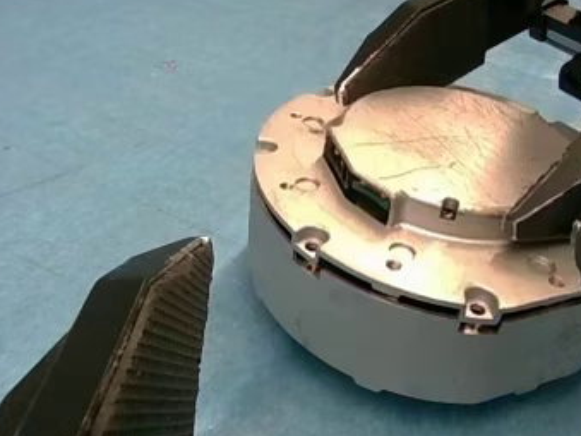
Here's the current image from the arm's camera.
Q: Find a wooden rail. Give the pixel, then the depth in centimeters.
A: There isn't a wooden rail in this view.
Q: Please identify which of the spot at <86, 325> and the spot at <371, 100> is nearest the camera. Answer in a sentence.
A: The spot at <86, 325> is in front.
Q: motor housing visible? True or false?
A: true
